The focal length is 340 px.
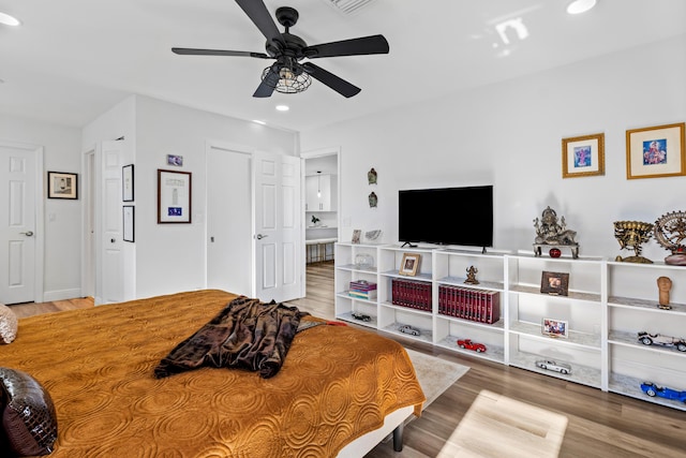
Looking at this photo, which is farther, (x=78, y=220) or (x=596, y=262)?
(x=78, y=220)

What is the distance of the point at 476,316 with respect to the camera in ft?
10.2

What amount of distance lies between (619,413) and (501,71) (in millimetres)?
2708

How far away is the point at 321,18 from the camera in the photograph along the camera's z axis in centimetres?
223

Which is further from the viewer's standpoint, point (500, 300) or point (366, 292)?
point (366, 292)

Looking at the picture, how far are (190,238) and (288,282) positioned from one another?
1531 millimetres

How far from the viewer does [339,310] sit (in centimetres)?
428

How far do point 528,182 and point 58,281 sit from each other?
20.7 feet

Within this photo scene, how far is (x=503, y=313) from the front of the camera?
3131 mm

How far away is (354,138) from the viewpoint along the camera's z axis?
14.5 ft

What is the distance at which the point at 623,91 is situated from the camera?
2623 millimetres

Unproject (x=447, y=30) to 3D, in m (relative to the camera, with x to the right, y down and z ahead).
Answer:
(0.73, -1.38, 2.38)

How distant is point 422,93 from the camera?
3561 mm

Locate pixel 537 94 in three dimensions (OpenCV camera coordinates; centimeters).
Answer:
(172, -118, 302)

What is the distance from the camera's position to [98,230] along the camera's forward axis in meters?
4.64

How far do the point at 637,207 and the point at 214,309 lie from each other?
3.16 meters

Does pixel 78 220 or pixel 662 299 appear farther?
pixel 78 220

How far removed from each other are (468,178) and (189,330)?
111 inches

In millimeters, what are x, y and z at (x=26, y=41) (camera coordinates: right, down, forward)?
(-2370, -1404, 2559)

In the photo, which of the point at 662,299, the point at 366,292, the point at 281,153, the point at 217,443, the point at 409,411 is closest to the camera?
the point at 217,443

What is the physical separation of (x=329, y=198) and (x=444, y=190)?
553 centimetres

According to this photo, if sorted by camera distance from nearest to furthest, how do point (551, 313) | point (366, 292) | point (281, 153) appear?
1. point (551, 313)
2. point (366, 292)
3. point (281, 153)

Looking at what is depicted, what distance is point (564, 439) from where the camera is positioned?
192cm
